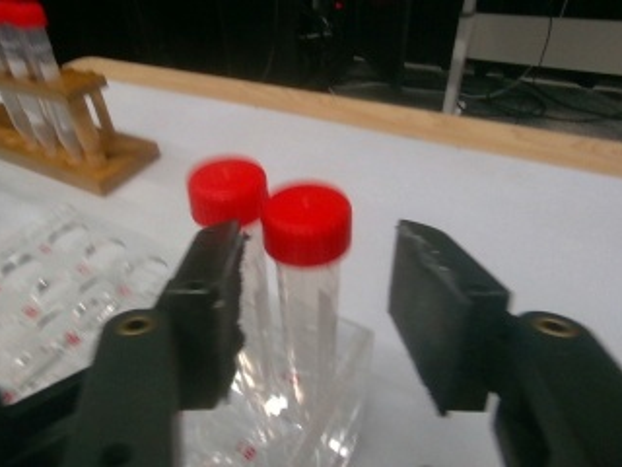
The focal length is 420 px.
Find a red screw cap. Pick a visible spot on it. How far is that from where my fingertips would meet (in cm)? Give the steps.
Where the fingertips would meet: at (308, 265), depth: about 11.2 cm
Red screw cap: at (228, 179), depth: about 10.6 cm
Ahead = object depth - fingertip depth = 10.6 - 11.2 = -0.6 cm
Right of the fingertips: about -2.1 cm
Down from the fingertips: about -2.2 cm
Total distance = sqrt(ahead^2 + right^2 + down^2) = sqrt((-0.6)^2 + (-2.1)^2 + (-2.2)^2) = 3.1 cm
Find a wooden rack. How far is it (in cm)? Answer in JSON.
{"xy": [123, 152], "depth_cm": 35.4}
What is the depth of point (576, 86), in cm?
173.1
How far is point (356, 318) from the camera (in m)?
0.225
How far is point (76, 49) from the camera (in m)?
1.365
